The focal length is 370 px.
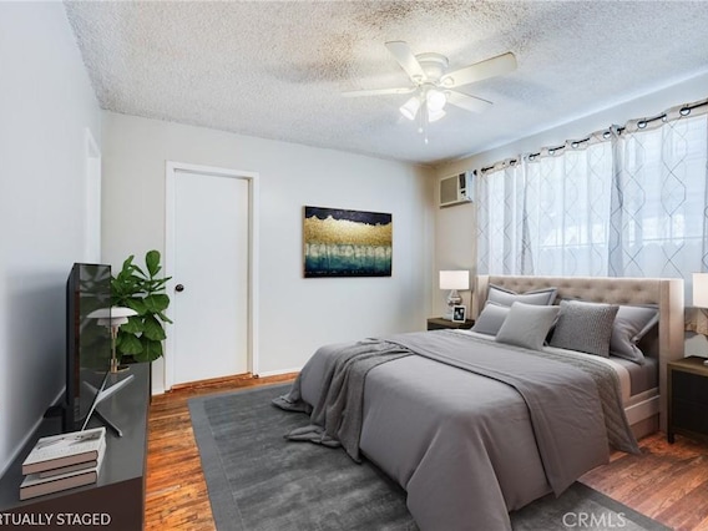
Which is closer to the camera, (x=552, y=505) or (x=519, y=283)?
(x=552, y=505)

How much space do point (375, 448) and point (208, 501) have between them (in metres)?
0.87

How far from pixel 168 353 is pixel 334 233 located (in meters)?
2.12

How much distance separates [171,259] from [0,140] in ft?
8.16

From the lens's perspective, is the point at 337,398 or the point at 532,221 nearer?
the point at 337,398

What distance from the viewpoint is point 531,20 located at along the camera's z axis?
6.59ft

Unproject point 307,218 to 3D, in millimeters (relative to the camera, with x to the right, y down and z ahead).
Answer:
(-525, -532, 4223)

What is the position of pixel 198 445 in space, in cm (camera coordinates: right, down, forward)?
(-102, 119, 247)

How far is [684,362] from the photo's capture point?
2.39m

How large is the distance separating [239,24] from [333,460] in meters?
2.59

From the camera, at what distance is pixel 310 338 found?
431cm

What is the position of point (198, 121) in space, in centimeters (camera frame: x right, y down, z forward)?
(-148, -138, 359)

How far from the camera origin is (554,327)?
284cm

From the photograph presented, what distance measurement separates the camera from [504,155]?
409 cm

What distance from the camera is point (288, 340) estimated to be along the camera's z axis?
418 cm

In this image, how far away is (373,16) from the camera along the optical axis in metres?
2.01

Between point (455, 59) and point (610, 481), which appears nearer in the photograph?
point (610, 481)

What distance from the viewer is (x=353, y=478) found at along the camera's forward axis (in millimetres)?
2014

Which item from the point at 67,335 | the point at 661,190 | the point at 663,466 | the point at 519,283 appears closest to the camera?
the point at 67,335

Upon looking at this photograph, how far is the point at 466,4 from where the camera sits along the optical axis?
1.89 m

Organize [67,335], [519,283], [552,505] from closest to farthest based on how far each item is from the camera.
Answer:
[67,335], [552,505], [519,283]

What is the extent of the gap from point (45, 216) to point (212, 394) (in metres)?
2.26

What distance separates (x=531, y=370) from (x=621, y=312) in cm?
119
